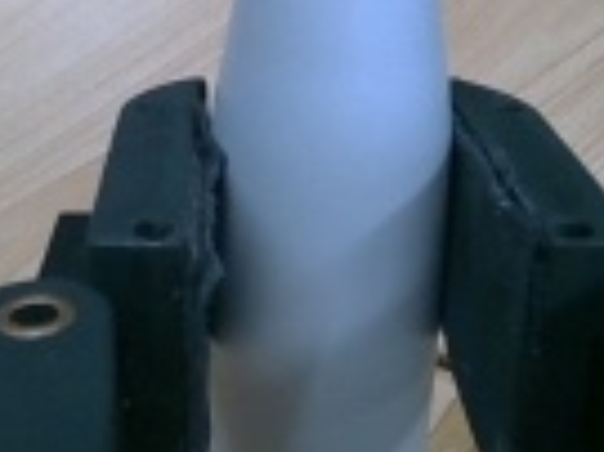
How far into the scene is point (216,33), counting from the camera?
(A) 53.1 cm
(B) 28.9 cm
(B) 28.9 cm
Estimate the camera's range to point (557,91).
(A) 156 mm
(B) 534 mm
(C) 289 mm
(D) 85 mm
(C) 289 mm
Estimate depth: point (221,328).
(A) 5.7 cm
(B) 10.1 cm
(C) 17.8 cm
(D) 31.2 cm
(B) 10.1 cm
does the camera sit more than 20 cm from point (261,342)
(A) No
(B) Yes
(A) No
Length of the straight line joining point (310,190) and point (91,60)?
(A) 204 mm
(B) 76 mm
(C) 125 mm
(A) 204 mm
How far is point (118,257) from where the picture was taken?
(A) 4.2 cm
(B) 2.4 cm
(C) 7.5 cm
(C) 7.5 cm
